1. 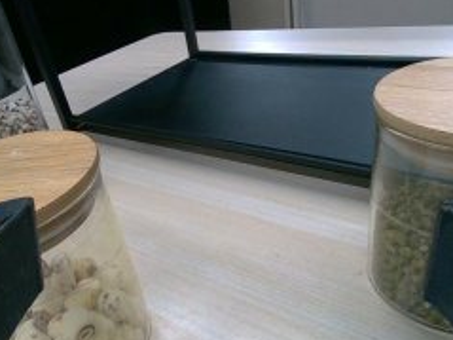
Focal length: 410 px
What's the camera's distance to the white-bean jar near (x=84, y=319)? approximately 123 mm
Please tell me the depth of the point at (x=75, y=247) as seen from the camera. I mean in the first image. approximately 113 mm
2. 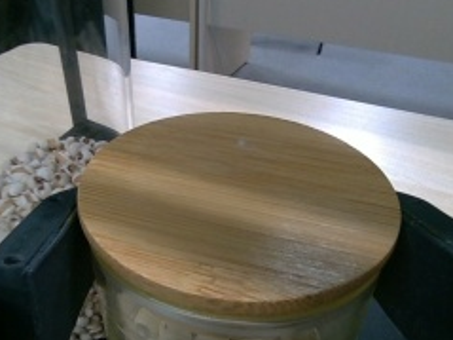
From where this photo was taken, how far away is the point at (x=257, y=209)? approximately 83 mm
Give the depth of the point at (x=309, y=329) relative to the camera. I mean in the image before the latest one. approximately 163 mm
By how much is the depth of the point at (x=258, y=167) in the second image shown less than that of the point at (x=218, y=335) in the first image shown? 70 mm
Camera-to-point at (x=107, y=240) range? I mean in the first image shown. approximately 125 mm
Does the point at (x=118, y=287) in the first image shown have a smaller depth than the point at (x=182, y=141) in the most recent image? nope
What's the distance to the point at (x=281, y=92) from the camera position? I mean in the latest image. approximately 461 mm
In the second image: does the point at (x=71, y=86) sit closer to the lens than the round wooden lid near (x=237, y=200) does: nope
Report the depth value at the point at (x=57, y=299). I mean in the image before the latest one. approximately 115 mm
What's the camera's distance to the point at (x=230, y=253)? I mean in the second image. approximately 73 mm
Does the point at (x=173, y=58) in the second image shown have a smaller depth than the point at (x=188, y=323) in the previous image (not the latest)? nope
